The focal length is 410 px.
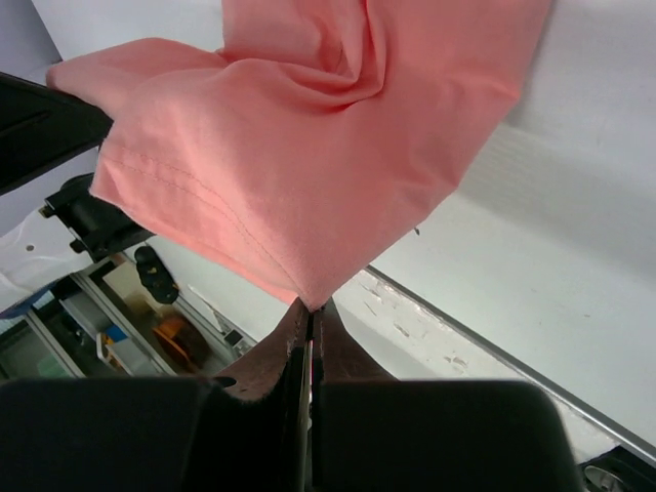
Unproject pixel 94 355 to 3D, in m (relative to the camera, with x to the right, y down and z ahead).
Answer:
(-1.231, 0.555, 2.101)

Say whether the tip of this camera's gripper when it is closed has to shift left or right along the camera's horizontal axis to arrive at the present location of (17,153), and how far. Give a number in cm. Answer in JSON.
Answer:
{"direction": "left", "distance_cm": 15.1}

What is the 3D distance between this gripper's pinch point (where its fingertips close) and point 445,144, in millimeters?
108

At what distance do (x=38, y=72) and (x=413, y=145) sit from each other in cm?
64.0

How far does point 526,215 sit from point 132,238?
1.336 ft

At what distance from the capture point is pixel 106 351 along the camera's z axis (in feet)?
6.768

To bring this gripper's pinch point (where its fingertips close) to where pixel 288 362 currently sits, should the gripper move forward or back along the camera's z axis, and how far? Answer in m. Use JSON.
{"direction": "back", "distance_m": 0.065}

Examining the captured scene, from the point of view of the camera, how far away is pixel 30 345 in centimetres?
211.9

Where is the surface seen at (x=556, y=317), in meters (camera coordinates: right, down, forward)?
(0.138, 0.042, 0.246)

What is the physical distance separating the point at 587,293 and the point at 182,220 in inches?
8.32

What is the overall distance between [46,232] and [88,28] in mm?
227

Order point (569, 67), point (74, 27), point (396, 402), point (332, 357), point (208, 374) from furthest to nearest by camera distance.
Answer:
point (208, 374) → point (74, 27) → point (569, 67) → point (332, 357) → point (396, 402)

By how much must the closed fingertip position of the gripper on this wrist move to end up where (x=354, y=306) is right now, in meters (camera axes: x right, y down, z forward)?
(0.030, 0.040, 0.266)

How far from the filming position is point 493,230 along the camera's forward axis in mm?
237

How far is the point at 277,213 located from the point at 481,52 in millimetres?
116

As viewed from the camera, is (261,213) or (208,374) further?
(208,374)

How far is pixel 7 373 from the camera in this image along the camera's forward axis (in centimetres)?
207.7

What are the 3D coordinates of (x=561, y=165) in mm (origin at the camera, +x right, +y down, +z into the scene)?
(107, -39, 186)

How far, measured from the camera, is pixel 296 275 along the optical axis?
0.433ft

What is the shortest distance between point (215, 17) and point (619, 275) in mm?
298

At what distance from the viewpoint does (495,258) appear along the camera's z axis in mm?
250

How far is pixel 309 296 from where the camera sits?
13.1 cm

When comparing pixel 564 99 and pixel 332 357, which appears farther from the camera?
pixel 564 99

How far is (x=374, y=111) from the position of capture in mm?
199

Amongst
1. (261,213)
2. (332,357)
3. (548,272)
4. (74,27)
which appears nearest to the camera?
(332,357)

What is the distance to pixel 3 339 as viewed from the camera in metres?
2.192

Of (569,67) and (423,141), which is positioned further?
(423,141)
